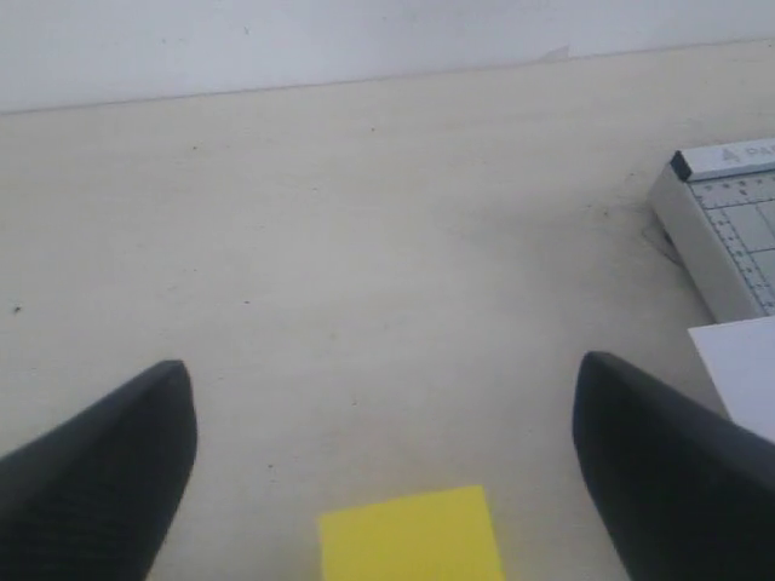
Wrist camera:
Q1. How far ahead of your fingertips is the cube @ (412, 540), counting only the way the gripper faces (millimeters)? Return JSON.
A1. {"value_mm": 54}

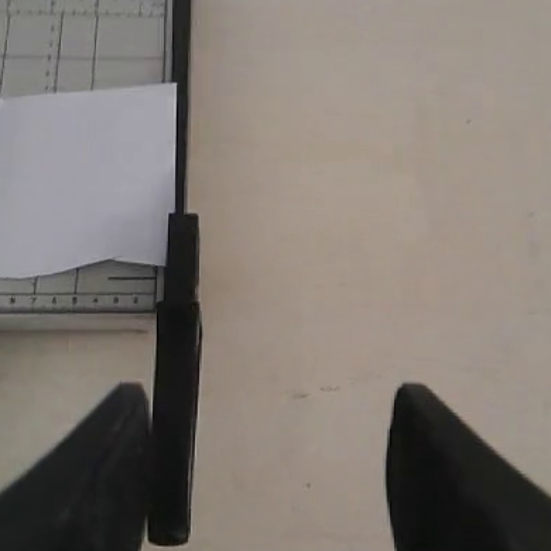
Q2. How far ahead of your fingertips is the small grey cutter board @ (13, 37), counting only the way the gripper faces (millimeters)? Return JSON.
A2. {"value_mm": 317}

